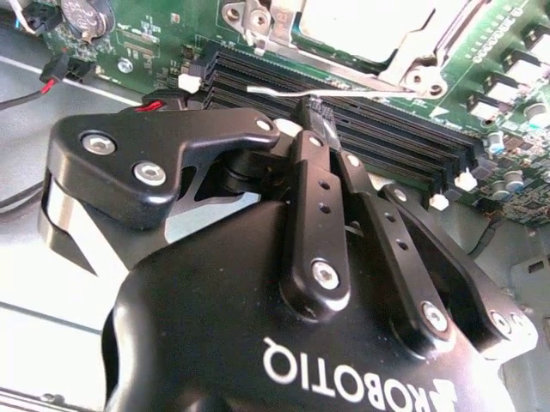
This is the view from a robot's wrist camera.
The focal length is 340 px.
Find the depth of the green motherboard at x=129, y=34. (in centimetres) Approximately 16.2 centimetres.
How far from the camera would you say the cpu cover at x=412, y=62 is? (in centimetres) I'd estimate 13.6 centimetres.
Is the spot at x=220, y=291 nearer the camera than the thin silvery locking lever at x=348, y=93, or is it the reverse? The spot at x=220, y=291 is closer to the camera.
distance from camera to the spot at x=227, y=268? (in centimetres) The camera is 6.2 centimetres from the spot at x=227, y=268.
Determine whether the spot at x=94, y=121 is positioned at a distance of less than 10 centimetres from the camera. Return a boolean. True
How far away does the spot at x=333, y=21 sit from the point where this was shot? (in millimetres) 128 millimetres from the camera.
